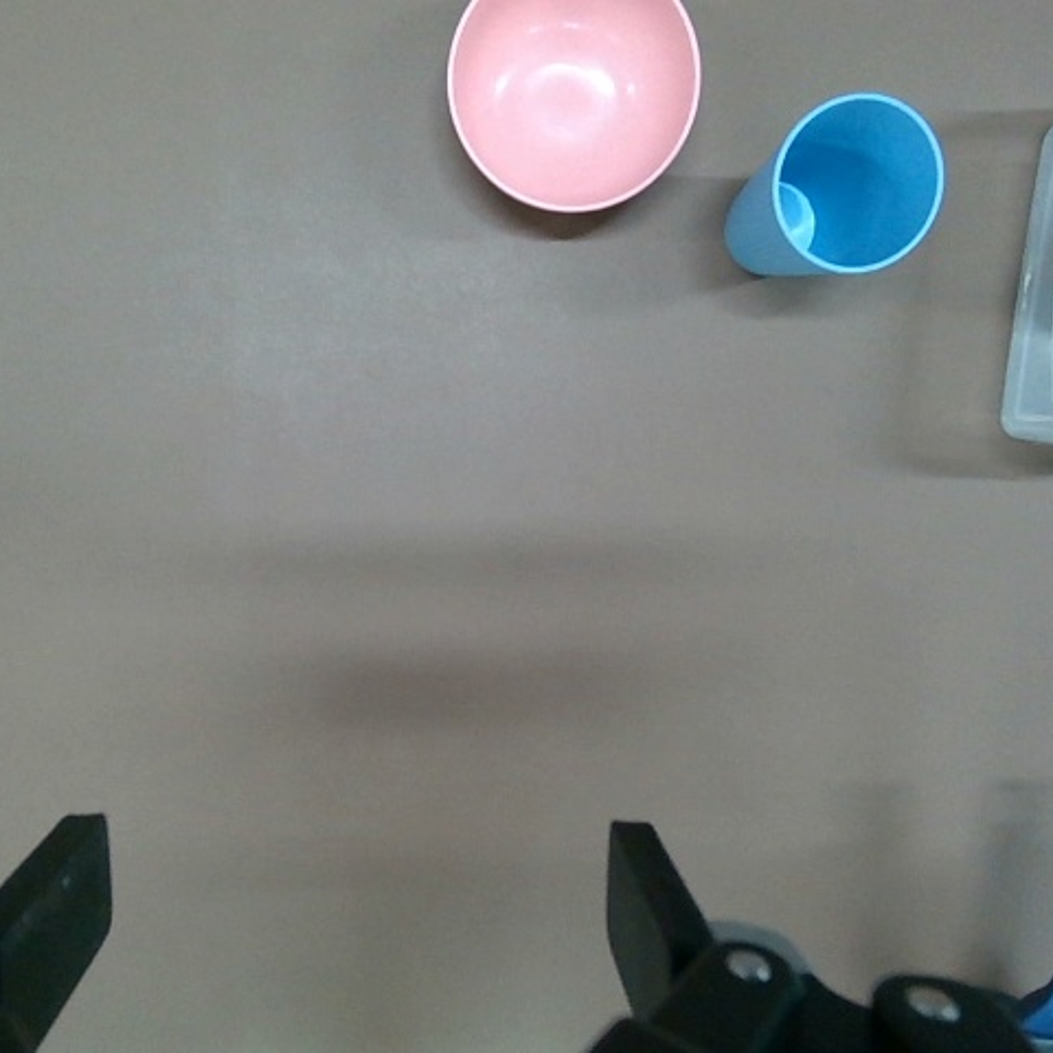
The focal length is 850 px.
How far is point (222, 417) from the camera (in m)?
0.529
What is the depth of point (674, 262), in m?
0.517
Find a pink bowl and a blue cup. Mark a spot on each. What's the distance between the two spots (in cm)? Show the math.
Pink bowl: pixel (571, 93), depth ≈ 49.3 cm
Blue cup: pixel (847, 196), depth ≈ 47.6 cm
Gap in the image plane ≈ 16.7 cm
Depth gap = 49.3 - 47.6 = 1.7 cm
Straight-line distance = √(gap in the image plane² + depth gap²) = √(16.7² + 1.7²) = 16.8 cm
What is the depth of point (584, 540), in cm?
54.1
